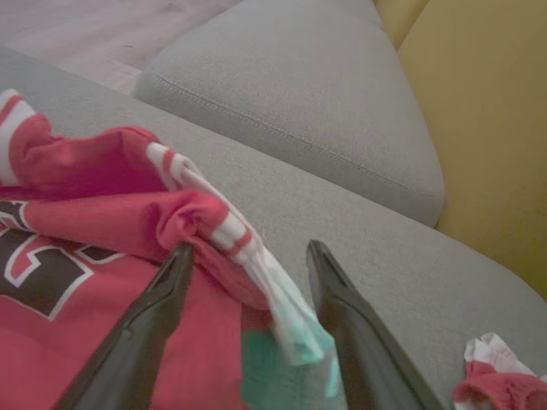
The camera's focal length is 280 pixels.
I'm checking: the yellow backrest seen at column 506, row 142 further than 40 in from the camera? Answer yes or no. No.
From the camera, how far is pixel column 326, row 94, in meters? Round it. 0.49 m.
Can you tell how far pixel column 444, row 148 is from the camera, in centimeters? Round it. 62 cm.
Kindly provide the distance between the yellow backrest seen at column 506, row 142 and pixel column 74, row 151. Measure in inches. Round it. 23 in.
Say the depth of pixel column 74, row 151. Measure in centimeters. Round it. 10 cm.
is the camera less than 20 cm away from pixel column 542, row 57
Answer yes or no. No.
